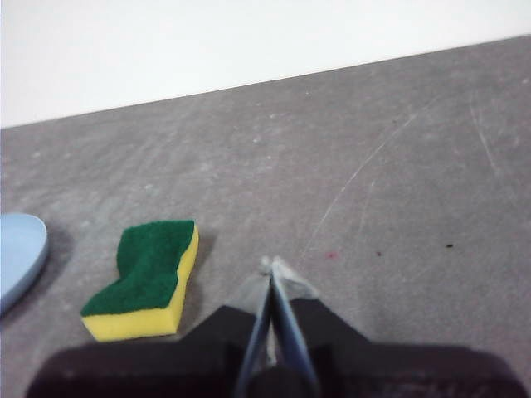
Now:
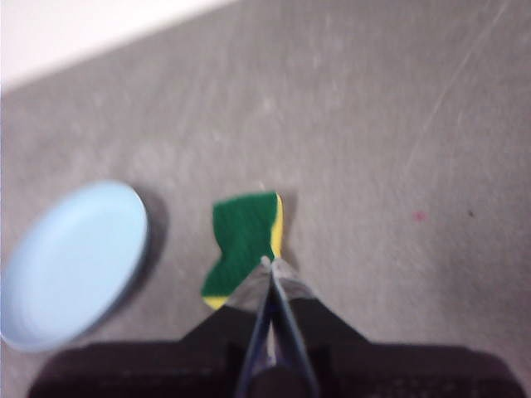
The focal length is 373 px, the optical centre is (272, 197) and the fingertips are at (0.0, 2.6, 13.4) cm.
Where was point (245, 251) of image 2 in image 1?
[146, 271]
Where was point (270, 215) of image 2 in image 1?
[184, 238]
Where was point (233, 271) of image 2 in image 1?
[127, 290]
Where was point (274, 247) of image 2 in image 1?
[180, 273]
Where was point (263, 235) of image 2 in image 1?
[170, 258]
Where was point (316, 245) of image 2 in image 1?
[226, 278]
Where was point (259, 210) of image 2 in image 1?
[172, 231]
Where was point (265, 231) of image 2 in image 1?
[173, 254]
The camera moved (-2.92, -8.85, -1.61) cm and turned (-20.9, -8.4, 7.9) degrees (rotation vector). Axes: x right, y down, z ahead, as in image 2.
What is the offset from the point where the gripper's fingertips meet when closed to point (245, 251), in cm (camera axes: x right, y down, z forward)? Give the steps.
Same point in image 1: (146, 271)
Lens distortion: small
Without the rotation = (146, 271) rotated by (20.9, 8.4, -7.9) degrees = (207, 146)
Shift in y = 146 − 251 = -105 px
Pixels from centre = 146 − 197 = -51 px
Depth = (focal length × move down − pixels from centre × move ahead) ÷ shift = (373 × (-8.85) − (-51) × (-1.61)) ÷ (-105) = (-3301.05 − 82.11) ÷ (-105) = -3383.16 ÷ (-105) = 32.2 cm
Right of the camera = (x − centre x) × depth ÷ focal length = (245 − 272) × 32.2 ÷ 373 = -2.3 cm
Down from the camera = (y − centre y) × depth ÷ focal length = (251 − 197) × 32.2 ÷ 373 = 4.7 cm
Offset = (right, down, depth) − fingertips = (-2.3, 4.7, 32.2) − (0.0, 2.6, 13.4) = (-2.3, 2.1, 18.8) cm
Between the fingers? no
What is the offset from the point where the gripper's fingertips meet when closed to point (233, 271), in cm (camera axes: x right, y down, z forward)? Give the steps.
Same point in image 1: (127, 290)
Lens distortion: small
Without the rotation = (127, 290) rotated by (20.9, 8.4, -7.9) degrees = (194, 165)
Shift in y = 165 − 271 = -106 px
Pixels from centre = 165 − 197 = -32 px
Depth = (focal length × move down − pixels from centre × move ahead) ÷ shift = (373 × (-8.85) − (-32) × (-1.61)) ÷ (-106) = (-3301.05 − 51.52) ÷ (-106) = -3352.57 ÷ (-106) = 31.6 cm
Right of the camera = (x − centre x) × depth ÷ focal length = (233 − 272) × 31.6 ÷ 373 = -3.3 cm
Down from the camera = (y − centre y) × depth ÷ focal length = (271 − 197) × 31.6 ÷ 373 = 6.3 cm
Offset = (right, down, depth) − fingertips = (-3.3, 6.3, 31.6) − (0.0, 2.6, 13.4) = (-3.3, 3.7, 18.2) cm
Between the fingers? no
